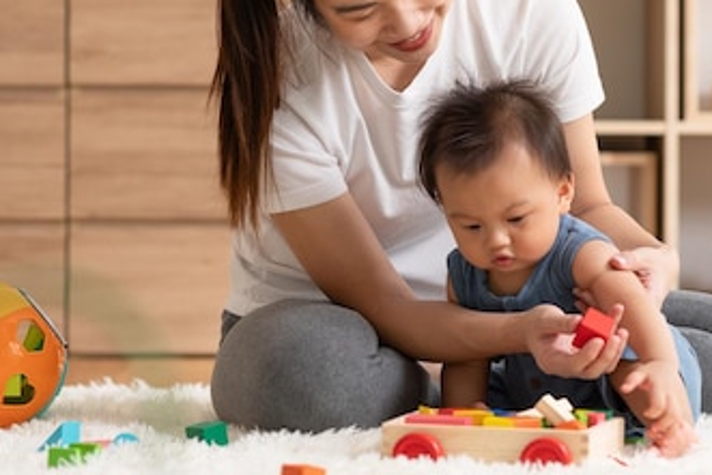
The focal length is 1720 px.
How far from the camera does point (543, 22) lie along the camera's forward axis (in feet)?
6.58

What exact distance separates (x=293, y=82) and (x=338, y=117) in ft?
0.21

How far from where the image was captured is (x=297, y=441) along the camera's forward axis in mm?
1776

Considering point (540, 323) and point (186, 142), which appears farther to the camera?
point (186, 142)

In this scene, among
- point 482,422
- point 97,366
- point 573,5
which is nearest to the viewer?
point 482,422

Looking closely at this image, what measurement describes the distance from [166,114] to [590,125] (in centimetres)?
148

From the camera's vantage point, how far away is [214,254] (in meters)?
3.31

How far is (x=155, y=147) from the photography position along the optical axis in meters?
3.32

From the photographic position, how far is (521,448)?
1.63m

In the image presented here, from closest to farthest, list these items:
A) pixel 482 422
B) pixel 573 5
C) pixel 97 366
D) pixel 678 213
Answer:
pixel 482 422
pixel 573 5
pixel 97 366
pixel 678 213

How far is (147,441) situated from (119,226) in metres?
1.58

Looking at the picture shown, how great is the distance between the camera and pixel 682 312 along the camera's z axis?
2.06 m

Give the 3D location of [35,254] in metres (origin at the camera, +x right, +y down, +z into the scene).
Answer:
(-0.61, 0.03, 3.28)

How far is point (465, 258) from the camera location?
71.9 inches

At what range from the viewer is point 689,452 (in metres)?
1.69

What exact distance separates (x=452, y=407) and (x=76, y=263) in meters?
1.59

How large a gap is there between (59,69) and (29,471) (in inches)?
72.4

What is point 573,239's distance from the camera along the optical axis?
1768 millimetres

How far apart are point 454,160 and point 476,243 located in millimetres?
93

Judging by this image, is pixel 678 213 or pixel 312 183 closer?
pixel 312 183

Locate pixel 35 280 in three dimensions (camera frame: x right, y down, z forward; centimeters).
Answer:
(-58, 8, 312)

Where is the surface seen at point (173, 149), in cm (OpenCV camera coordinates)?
(-35, -17, 332)

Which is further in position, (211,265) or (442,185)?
(211,265)
